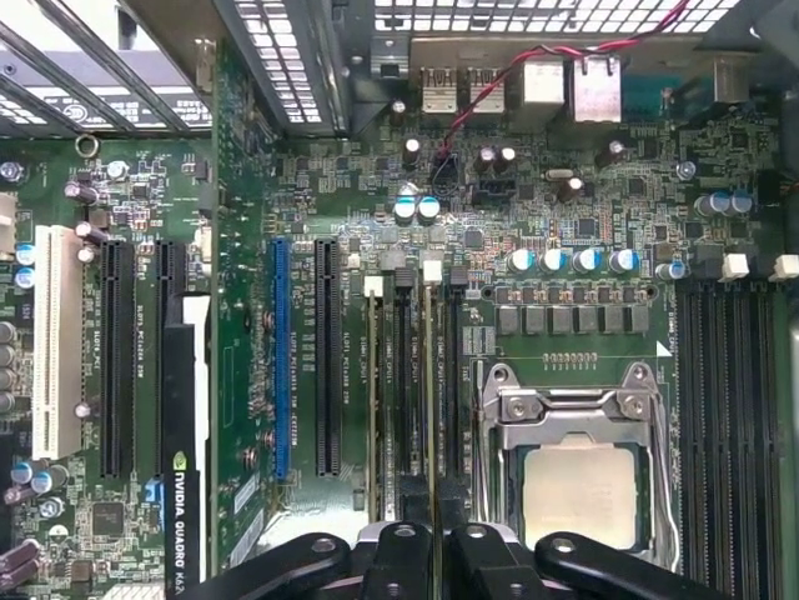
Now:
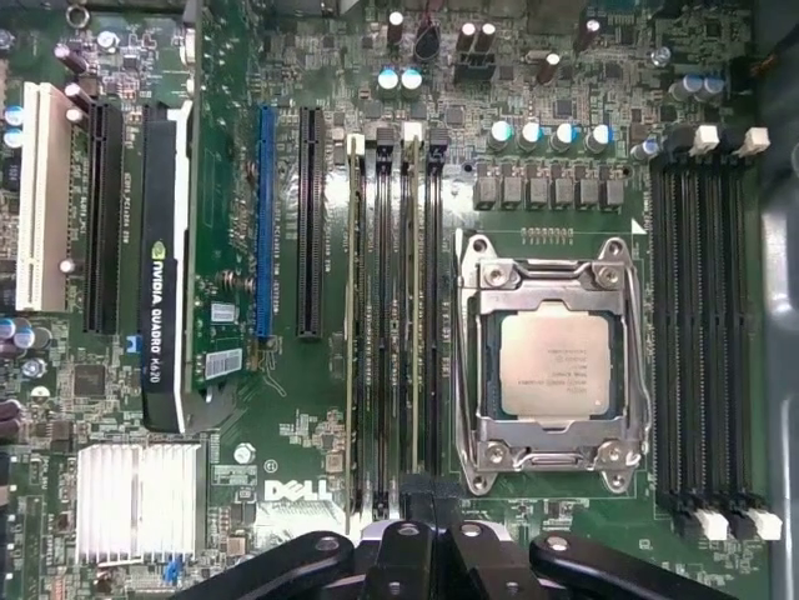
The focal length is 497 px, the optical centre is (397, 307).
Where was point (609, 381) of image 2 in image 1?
[635, 515]
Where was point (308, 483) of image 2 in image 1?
out of view
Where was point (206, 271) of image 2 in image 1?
[228, 472]
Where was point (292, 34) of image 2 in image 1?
[305, 157]
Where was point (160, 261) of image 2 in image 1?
[182, 472]
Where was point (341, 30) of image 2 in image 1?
[355, 151]
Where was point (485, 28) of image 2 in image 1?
[504, 152]
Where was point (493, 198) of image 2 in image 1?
[515, 327]
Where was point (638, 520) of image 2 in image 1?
out of view
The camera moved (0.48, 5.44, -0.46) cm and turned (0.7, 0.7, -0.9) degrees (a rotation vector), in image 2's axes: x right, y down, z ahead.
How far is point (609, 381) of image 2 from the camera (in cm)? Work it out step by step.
In image 1: (635, 515)
Lens distortion: small
Without the rotation = (635, 515) rotated by (-0.7, -0.7, 0.9) degrees = (625, 525)
Disparity in y = 525 - 381 = 144 px
Pixels from centre = 525 - 307 = 218 px
Depth = (focal length * move down - pixels from centre * move ahead) / disparity = (497 * 5.44 - 218 * (-0.46)) / 144 = (2703.68 - (-100.28)) / 144 = 2803.96 / 144 = 19.5 cm
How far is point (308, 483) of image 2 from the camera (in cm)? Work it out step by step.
In image 1: out of view, so can't triangulate
Estimated depth ≈ 19.5 cm
